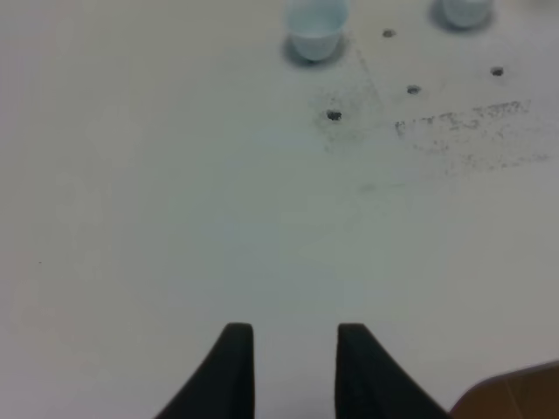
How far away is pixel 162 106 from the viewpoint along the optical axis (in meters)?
0.425

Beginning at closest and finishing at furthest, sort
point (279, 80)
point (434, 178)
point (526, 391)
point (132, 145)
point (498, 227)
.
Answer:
point (526, 391), point (498, 227), point (434, 178), point (132, 145), point (279, 80)

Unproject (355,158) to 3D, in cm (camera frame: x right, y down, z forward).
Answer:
(5.1, -3.9, 38.2)

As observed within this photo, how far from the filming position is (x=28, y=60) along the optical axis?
47.0 centimetres

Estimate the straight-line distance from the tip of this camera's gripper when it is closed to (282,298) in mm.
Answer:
201

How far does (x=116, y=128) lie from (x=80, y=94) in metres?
0.054

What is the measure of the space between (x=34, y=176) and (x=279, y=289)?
0.206m

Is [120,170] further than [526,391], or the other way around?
[120,170]

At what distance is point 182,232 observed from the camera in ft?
1.169

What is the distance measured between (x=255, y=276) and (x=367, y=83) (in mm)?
188

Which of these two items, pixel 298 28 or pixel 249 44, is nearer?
pixel 298 28

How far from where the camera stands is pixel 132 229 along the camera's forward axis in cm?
36.1

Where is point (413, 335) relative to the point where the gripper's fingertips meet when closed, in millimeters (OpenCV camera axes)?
(71, 40, 182)

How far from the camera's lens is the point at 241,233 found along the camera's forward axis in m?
0.352

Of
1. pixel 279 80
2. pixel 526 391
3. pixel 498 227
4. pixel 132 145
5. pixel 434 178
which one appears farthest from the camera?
pixel 279 80

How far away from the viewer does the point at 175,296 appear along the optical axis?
330 millimetres

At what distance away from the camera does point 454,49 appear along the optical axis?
436 millimetres

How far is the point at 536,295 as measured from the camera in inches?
12.36

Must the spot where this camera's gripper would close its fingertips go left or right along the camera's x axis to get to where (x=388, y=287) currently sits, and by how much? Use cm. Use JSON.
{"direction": "right", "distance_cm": 6.0}

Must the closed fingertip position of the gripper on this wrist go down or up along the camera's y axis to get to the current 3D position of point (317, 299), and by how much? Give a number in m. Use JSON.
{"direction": "down", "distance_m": 0.023}

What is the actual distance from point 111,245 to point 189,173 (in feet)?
0.245

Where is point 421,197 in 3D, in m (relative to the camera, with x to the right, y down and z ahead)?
(0.093, -0.010, 0.358)

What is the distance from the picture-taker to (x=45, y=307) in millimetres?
333

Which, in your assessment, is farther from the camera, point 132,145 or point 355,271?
point 132,145

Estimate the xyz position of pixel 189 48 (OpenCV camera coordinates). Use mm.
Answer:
(-82, -143, 463)

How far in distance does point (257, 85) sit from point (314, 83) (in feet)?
0.152

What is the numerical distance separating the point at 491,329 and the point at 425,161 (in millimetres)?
126
